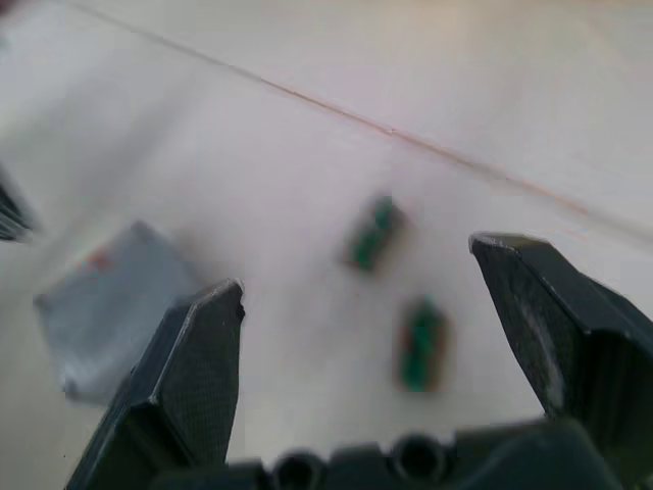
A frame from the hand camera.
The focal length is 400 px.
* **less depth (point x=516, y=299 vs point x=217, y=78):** point x=516, y=299
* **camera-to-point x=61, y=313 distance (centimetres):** 20.5
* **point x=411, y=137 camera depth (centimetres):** 28.3
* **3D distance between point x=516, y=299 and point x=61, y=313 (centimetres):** 21.7
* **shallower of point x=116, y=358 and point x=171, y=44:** point x=116, y=358
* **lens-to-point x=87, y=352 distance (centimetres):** 19.5
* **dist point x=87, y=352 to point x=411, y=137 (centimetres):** 23.7
